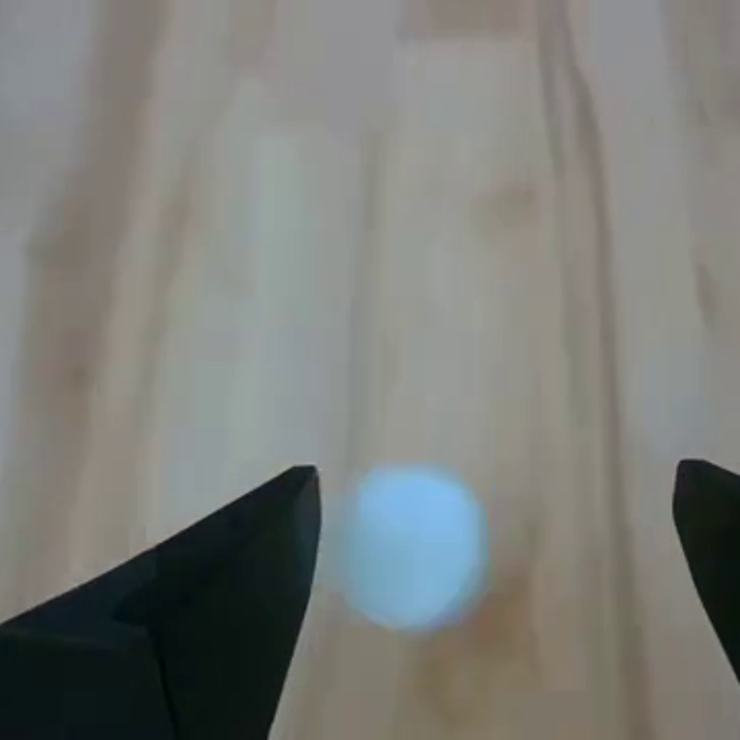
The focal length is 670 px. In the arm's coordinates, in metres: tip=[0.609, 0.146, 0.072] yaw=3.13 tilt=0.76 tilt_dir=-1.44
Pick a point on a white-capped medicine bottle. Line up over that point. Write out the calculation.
White-capped medicine bottle: at (410, 545)
Going straight down, the gripper lands at: (507, 549)
Offset right in the picture ≈ -0.015 m
Offset up in the picture ≈ -0.008 m
Picture right, in the arm's axes = (cos(yaw), sin(yaw)) = (cos(3.13), sin(3.13)) = (-1.000, 0.012)
Picture up, in the arm's axes = (-sin(yaw), cos(yaw)) = (-0.012, -1.000)
Move = offset right · picture right + offset up · picture up = -0.015 · (-1.000, 0.012) + (-0.008) · (-0.012, -1.000) = (0.015, 0.008) m
Target = tip + move = (0.609, 0.146) + (0.015, 0.008) = (0.624, 0.154) m
Length of the move = √(0.015² + 0.008²) = 0.017 m
Lined up before the move (within 0.02 m)? 0.017 < 0.02, so yes
